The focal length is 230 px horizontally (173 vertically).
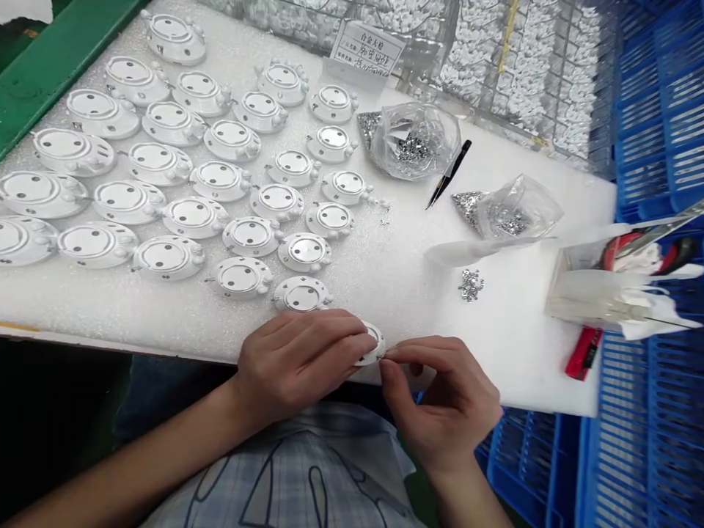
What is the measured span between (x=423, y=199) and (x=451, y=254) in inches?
3.50

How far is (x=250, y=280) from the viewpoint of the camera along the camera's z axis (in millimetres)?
165

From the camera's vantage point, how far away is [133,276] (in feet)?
0.522

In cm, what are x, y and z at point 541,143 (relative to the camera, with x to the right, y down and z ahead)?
(23.6, -20.0, 30.8)

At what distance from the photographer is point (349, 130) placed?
234mm

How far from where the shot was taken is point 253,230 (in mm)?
173

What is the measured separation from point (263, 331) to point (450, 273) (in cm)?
18.6

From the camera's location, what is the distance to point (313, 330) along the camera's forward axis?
13.0cm

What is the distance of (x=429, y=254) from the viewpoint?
0.766ft

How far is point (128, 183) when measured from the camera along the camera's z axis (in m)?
0.156

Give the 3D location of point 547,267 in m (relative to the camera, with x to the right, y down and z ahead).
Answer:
(0.223, 0.005, 0.282)

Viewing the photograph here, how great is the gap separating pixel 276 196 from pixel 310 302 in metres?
0.114

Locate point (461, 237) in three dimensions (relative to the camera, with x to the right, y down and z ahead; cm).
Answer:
(11.3, -3.7, 25.2)

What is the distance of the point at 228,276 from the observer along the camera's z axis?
0.163 metres

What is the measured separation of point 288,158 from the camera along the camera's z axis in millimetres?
191

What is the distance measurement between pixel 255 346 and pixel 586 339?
0.341 meters

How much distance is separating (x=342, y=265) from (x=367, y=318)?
0.215 ft

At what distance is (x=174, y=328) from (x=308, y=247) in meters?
0.126
